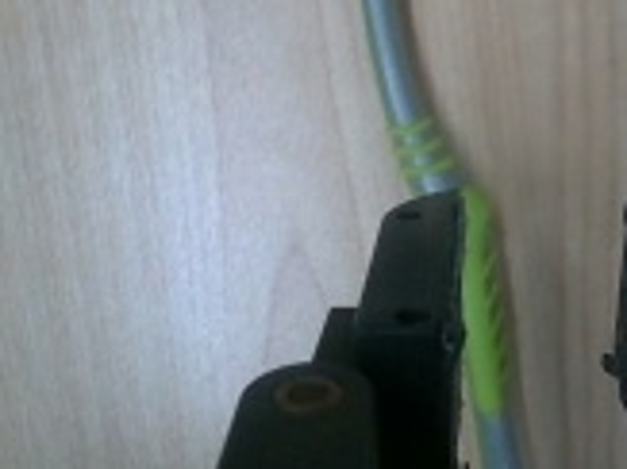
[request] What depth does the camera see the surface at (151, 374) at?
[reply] The surface at (151, 374) is at a depth of 0.158m.
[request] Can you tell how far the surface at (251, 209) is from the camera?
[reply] Relative to the camera, the surface at (251, 209) sits at a depth of 0.150m.
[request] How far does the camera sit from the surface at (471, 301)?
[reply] The range from the camera to the surface at (471, 301) is 0.138m.
